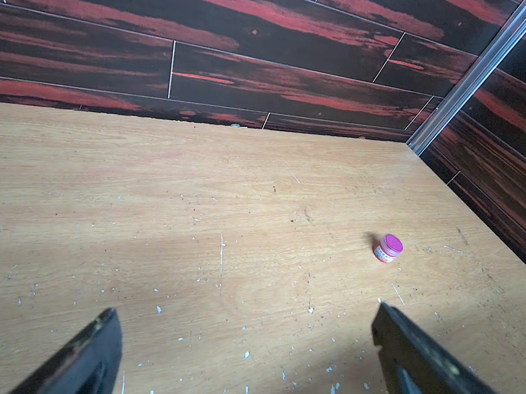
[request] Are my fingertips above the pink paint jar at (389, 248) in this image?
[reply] No.
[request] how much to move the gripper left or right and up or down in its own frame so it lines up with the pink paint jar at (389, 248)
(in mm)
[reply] Right: 228mm, then down: 204mm.
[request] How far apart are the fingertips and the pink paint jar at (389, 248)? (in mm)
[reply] Around 401mm.
